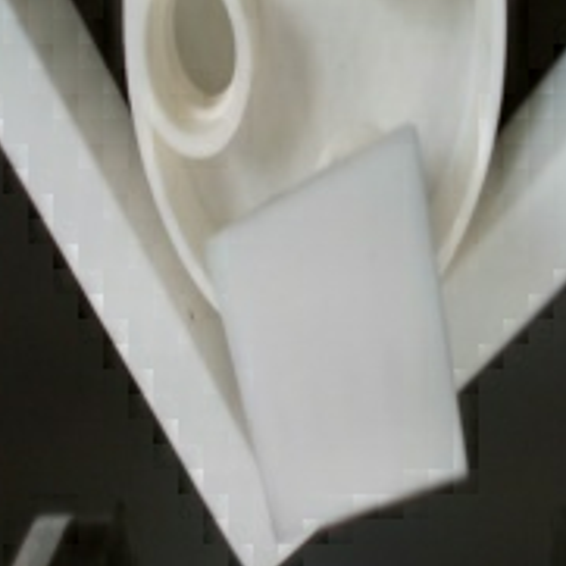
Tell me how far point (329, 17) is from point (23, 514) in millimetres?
174

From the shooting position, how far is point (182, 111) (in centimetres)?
14.8

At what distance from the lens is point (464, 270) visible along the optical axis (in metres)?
0.139

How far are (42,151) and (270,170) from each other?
6.6 centimetres

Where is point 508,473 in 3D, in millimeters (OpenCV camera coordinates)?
(88, 42, 189)

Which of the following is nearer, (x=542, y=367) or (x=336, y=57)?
(x=336, y=57)

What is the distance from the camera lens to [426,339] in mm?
80

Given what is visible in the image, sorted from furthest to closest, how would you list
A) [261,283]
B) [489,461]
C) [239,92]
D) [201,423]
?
[489,461], [201,423], [239,92], [261,283]

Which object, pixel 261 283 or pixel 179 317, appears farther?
pixel 179 317

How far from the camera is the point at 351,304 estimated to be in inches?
3.14

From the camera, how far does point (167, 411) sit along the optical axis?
0.527 ft

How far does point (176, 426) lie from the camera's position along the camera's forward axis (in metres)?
0.162

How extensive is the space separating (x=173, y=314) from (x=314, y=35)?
6.4 cm

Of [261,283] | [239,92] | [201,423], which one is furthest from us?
[201,423]

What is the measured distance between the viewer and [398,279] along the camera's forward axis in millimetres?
78

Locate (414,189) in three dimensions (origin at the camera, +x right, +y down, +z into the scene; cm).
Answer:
(2.0, -0.8, 7.4)

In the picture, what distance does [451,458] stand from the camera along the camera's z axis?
8.4 centimetres

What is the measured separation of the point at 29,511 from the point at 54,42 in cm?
12.4

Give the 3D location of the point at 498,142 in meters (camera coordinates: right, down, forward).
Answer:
(0.069, -0.025, 0.155)

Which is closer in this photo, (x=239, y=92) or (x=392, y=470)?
(x=392, y=470)

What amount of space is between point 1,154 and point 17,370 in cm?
4.9

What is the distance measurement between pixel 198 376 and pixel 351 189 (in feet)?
0.307

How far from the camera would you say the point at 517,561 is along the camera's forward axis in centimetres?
19.9
